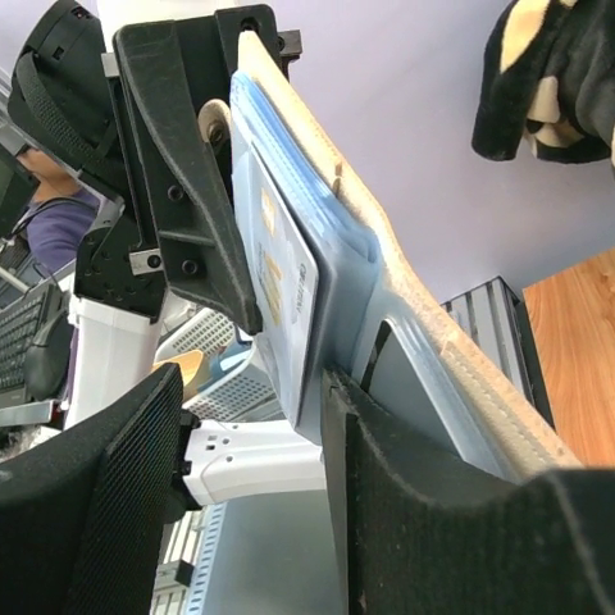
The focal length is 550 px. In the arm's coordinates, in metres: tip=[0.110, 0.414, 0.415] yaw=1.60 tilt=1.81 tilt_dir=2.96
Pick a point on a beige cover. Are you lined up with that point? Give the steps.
Beige cover: at (533, 449)
Going straight down, the gripper lands at: (295, 415)
Offset right in the image ≈ 0.055 m
Offset up in the image ≈ -0.057 m
Image right, in the arm's axes = (cos(yaw), sin(yaw)) = (cos(1.60), sin(1.60)) = (-0.029, 1.000)
Image up, in the arm's axes = (-sin(yaw), cos(yaw)) = (-1.000, -0.029)
Move = offset right × image right + offset up × image up = 0.055 × (-0.029, 1.000) + (-0.057) × (-1.000, -0.029) = (0.055, 0.057) m
Goal = tip + move = (0.110, 0.414) + (0.055, 0.057) = (0.165, 0.471) m
Length of the move = √(0.055² + 0.057²) = 0.079 m
Lined up (within 0.02 m)? 0.079 ≥ 0.02, so no
